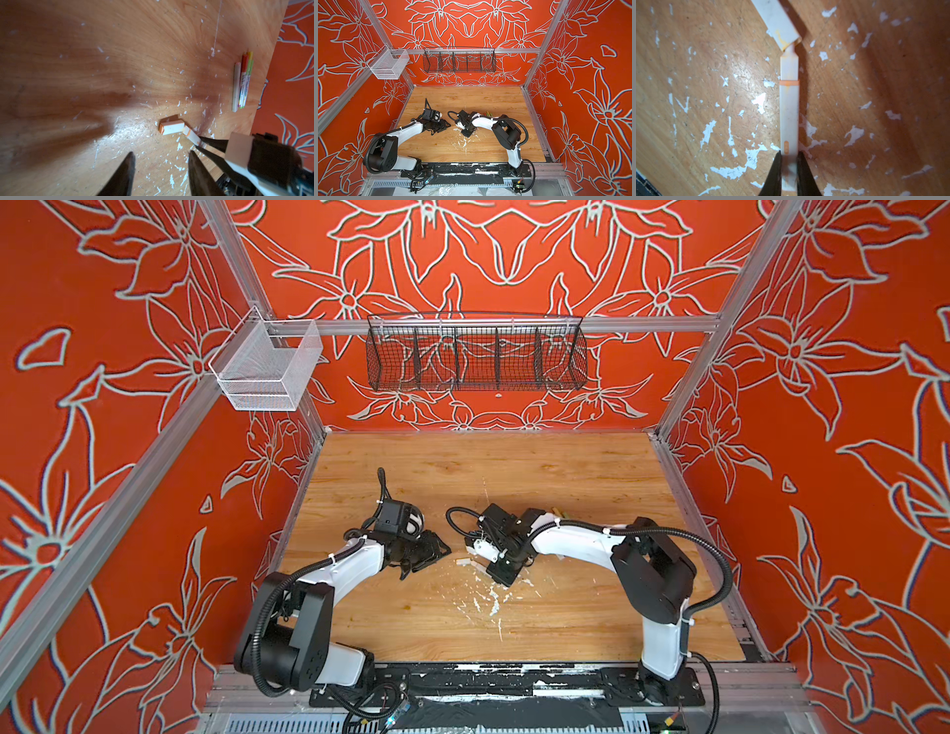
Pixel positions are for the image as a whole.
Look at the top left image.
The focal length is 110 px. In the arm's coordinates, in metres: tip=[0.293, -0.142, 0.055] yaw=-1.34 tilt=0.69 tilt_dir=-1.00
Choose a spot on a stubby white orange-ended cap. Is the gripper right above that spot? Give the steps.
Stubby white orange-ended cap: pixel (172, 129)
Spot straight below the gripper: (134, 133)
Error right in the image: about 0.056 m
Error up in the image: about -0.012 m (measured parallel to the ground, though from here the point appears above the landing spot)
Image right, in the arm's axes = (cos(yaw), sin(yaw)) = (cos(-1.34), sin(-1.34)) = (0.229, -0.973)
Image up, in the arm's axes = (-sin(yaw), cos(yaw)) = (0.973, 0.229)
Move = error right * image right + error up * image up = 0.056 * (0.229, -0.973) + (-0.012) * (0.973, 0.229) = (0.001, -0.057) m
Target = tip + move = (0.293, -0.142) + (0.001, -0.057) = (0.294, -0.199) m
Length of the move = sqrt(0.001^2 + (-0.057)^2) = 0.057 m
Lined up (within 0.02 m)? 0.057 >= 0.02, so no
